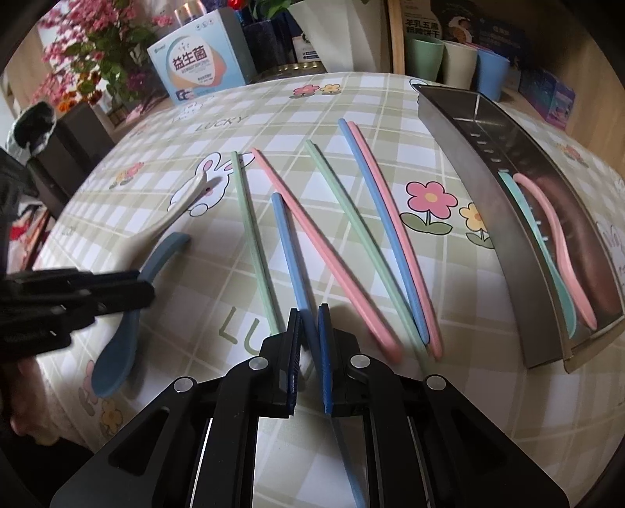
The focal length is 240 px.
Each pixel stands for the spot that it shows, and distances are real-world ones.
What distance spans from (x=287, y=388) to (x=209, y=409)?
28 mm

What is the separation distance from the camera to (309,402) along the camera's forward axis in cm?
10.8

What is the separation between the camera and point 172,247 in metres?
0.163

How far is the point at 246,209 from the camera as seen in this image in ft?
0.598

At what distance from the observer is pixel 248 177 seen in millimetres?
208

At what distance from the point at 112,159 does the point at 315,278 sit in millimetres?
582

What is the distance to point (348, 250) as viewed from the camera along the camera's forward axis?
0.150 m

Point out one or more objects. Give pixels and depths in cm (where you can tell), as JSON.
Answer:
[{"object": "teal spoon", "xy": [524, 203]}, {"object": "metal tray", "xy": [449, 129], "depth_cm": 15.5}, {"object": "printed box", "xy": [195, 67], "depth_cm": 42.2}, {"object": "blue chopstick", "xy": [289, 242], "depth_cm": 15.8}, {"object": "pink spoon", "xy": [563, 250]}]

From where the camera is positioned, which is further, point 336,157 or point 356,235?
point 336,157

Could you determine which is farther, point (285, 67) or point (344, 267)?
point (285, 67)

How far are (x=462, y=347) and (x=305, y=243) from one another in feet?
0.383

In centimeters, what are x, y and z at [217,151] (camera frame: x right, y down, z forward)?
(-10.8, -12.8, 25.1)

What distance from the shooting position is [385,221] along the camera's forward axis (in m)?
0.154

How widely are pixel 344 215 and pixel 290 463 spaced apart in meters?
0.158

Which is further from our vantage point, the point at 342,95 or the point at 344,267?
the point at 342,95

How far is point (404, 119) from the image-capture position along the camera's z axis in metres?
0.225

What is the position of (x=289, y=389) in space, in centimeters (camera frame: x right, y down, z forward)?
(-0.6, 4.2, 7.1)

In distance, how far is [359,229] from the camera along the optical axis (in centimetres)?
15.6
